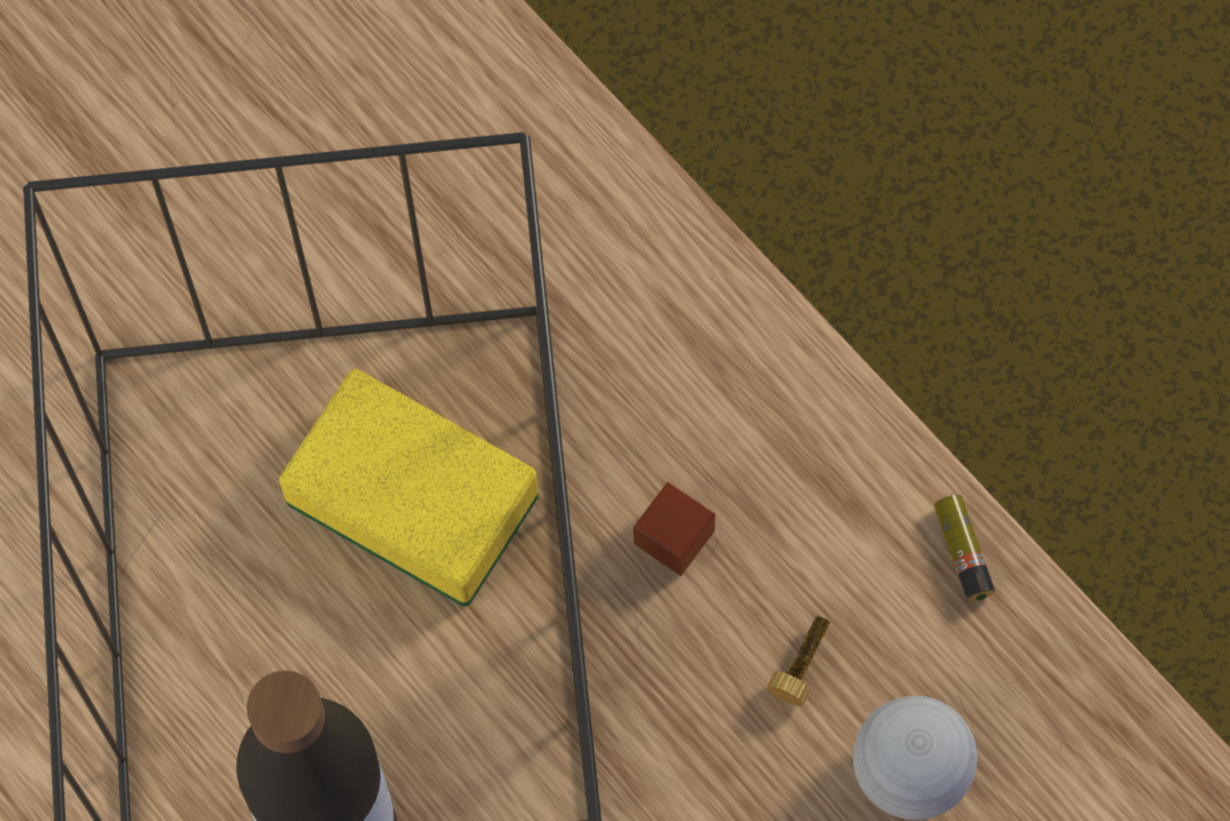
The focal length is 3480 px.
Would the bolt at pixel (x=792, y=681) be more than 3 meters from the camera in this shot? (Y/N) N.
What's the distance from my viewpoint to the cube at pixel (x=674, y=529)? Depth: 1.64 meters.
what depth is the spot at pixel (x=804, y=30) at Around 2.79 meters.
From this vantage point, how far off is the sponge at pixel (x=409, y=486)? Depth: 1.64 meters.
